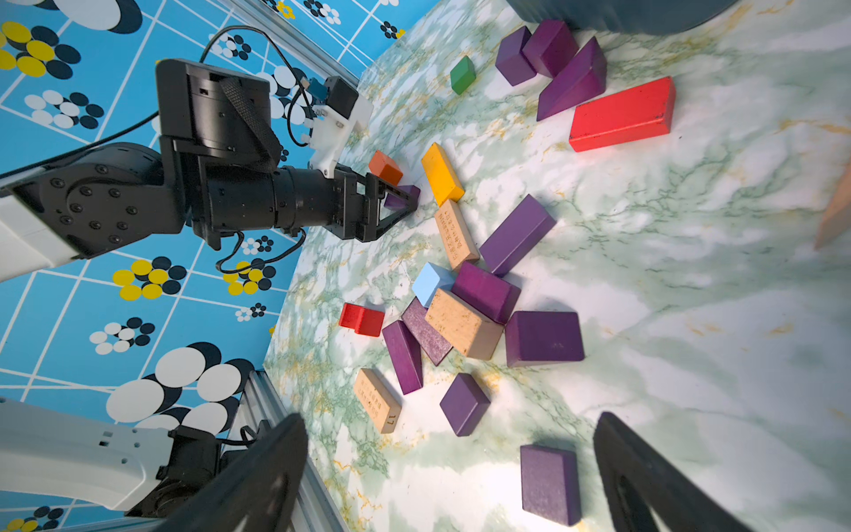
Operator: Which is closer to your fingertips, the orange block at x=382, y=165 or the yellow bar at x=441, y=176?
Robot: The yellow bar.
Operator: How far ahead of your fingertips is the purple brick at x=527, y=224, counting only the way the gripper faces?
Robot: 5.9 inches.
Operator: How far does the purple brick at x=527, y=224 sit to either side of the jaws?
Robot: 2.5 inches right.
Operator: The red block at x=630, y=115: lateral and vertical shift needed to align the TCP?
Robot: 4.7 inches right, 3.2 inches up.
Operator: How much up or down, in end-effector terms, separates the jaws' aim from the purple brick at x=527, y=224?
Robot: 0.4 inches up.
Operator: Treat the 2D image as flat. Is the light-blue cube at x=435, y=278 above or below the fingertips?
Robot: Above.
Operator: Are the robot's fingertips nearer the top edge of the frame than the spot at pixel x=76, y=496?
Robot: Yes.
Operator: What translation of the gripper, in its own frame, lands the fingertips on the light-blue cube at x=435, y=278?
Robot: 0.3 inches left, 1.6 inches down, 6.4 inches forward.
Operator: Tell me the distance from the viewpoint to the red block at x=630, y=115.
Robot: 7.5 inches.
